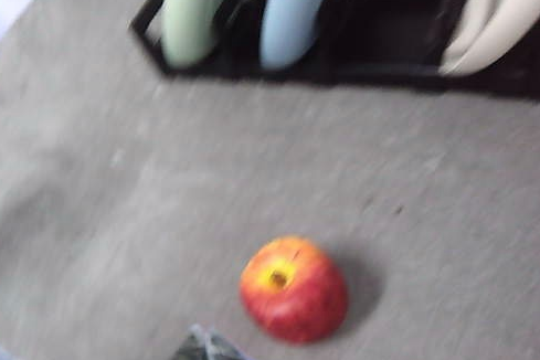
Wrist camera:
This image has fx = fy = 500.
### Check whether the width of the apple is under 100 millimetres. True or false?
True.

